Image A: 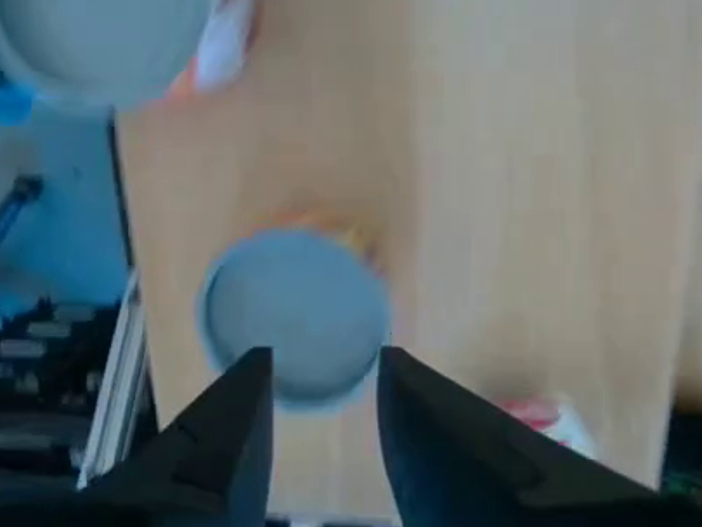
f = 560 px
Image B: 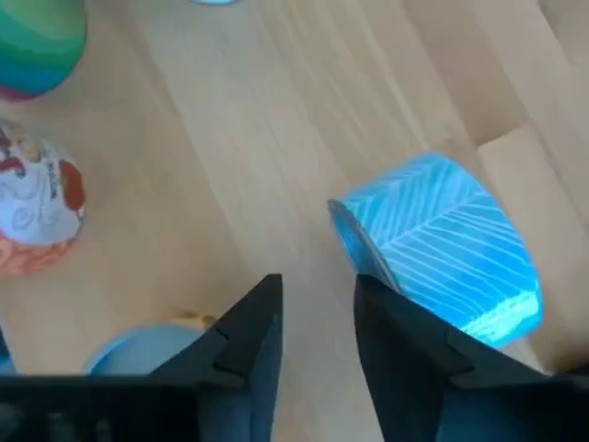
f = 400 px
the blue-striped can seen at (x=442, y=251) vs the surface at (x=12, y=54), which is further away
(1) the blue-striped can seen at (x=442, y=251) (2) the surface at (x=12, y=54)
(2)

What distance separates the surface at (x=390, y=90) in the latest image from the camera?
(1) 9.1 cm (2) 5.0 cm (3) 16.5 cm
(3)

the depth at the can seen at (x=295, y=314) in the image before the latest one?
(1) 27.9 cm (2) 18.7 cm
(2)

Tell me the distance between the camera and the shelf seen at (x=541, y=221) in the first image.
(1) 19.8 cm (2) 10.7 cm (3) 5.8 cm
(1)

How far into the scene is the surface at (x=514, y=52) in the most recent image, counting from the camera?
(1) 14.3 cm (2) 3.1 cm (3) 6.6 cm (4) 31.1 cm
(4)

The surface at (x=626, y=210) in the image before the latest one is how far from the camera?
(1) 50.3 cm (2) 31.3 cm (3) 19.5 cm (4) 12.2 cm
(3)

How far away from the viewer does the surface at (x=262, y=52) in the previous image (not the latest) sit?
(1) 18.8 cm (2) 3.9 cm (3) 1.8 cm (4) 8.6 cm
(1)

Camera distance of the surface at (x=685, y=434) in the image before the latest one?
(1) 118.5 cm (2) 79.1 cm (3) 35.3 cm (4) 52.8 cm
(3)

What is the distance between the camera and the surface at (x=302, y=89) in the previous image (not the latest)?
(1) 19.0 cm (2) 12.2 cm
(1)

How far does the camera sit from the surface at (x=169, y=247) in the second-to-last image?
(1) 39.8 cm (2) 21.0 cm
(2)

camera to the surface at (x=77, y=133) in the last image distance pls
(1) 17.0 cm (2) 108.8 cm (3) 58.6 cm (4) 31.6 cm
(1)

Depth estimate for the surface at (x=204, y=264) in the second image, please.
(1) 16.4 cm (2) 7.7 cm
(1)

